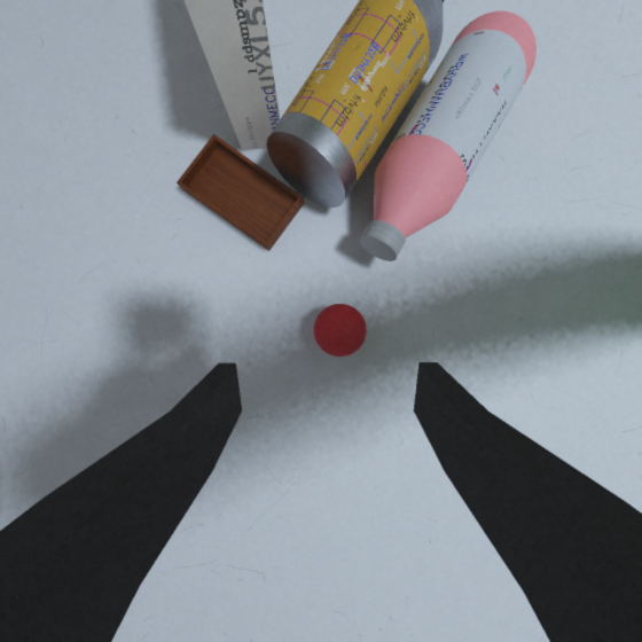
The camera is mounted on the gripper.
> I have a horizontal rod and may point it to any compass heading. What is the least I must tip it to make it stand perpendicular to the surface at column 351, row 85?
approximately 82 degrees
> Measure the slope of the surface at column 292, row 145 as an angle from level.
approximately 90 degrees
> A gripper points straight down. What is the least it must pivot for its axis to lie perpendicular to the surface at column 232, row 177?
approximately 0 degrees
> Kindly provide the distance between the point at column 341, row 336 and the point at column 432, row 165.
approximately 120 mm
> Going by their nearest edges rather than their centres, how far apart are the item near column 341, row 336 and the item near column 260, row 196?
approximately 67 mm
